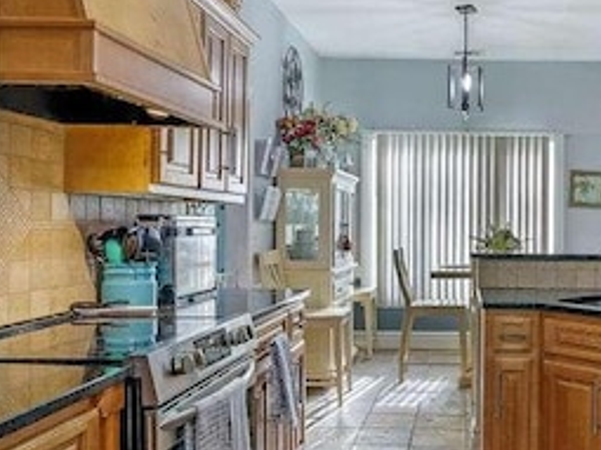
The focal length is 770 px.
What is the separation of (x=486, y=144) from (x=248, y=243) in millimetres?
3036

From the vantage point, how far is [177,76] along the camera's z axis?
2534 millimetres

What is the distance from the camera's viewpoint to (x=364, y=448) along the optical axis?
410 cm

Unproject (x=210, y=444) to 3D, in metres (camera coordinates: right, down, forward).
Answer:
(-0.24, 0.62, 2.24)

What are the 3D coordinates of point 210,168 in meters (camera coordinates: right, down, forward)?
(-0.38, -0.25, 3.65)

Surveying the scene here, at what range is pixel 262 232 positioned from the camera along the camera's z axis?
5.59m

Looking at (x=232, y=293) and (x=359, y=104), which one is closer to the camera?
(x=232, y=293)

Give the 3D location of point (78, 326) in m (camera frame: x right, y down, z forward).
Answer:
(-0.70, 0.34, 2.75)

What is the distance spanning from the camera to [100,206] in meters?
3.36

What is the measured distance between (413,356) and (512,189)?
6.07 feet

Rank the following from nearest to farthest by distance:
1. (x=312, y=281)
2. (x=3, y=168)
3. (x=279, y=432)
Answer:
(x=3, y=168), (x=279, y=432), (x=312, y=281)

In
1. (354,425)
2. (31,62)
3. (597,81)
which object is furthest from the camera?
(597,81)

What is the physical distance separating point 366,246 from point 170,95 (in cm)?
503

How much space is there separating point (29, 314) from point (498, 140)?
526 cm

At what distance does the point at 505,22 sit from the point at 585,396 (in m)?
3.72

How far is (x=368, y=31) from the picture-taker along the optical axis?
6409 millimetres

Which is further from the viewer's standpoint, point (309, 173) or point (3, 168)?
point (309, 173)

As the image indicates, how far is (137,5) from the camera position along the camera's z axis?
242 cm

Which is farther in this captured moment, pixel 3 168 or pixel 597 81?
pixel 597 81

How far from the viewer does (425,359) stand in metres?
6.70

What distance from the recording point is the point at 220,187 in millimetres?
3762

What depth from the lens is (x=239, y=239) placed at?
5.02m

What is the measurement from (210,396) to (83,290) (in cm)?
108
